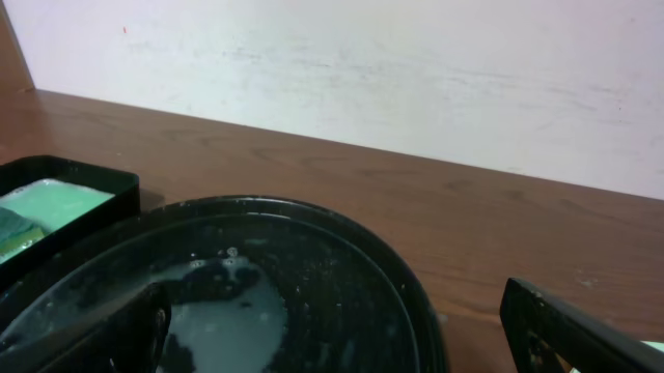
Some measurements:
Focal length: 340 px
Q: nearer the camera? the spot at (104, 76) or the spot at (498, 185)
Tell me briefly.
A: Looks like the spot at (498, 185).
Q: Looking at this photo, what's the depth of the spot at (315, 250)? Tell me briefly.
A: About 35.6 centimeters.
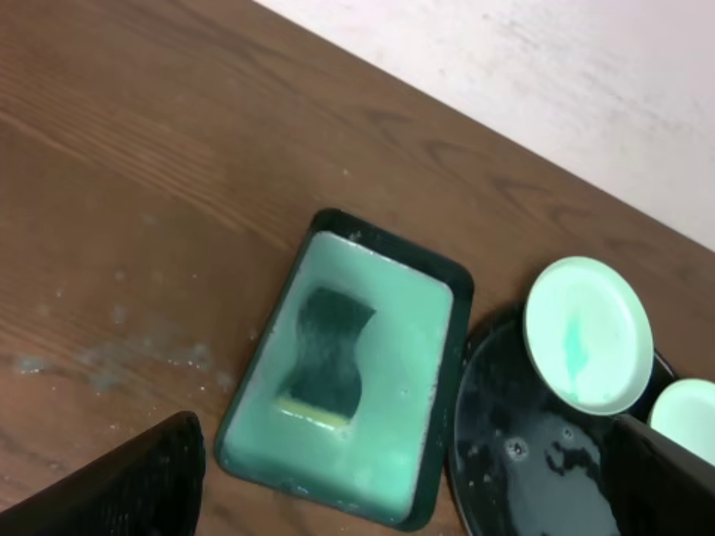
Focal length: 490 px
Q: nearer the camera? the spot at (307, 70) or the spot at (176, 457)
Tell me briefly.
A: Looks like the spot at (176, 457).
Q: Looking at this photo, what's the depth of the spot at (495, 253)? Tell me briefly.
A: About 60.1 centimeters.
